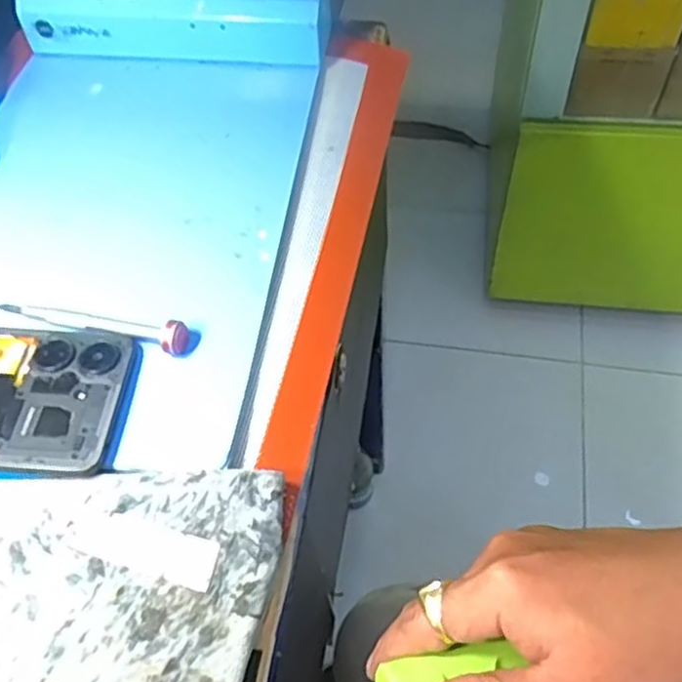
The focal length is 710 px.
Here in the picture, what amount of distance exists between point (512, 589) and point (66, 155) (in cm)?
37.3

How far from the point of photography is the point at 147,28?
48.4 centimetres

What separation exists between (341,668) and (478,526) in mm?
889

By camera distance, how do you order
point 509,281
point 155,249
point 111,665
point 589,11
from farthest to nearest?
point 509,281 → point 589,11 → point 155,249 → point 111,665

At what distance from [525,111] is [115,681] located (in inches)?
34.29

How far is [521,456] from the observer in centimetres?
137.9

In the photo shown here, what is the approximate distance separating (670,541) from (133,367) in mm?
259

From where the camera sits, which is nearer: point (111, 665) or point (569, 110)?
point (111, 665)

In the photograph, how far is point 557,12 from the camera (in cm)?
82.0

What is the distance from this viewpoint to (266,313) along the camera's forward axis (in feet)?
1.264

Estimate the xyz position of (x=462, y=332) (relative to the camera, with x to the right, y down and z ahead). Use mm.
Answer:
(228, -17, 1334)

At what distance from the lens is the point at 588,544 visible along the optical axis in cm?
29.8

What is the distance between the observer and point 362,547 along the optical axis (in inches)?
53.33

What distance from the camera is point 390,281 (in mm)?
1366

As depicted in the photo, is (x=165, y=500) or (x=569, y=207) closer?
(x=165, y=500)

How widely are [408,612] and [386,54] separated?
37.9cm

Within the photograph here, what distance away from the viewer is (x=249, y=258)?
0.403 m

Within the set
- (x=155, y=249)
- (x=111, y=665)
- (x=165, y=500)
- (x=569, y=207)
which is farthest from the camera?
(x=569, y=207)

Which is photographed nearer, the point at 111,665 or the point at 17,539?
the point at 111,665

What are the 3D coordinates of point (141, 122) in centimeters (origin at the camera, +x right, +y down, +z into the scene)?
(-13.1, -14.4, 46.9)

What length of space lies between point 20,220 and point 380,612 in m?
0.386

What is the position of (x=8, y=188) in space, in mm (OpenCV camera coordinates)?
(-207, -95, 443)

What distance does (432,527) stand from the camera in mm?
1383
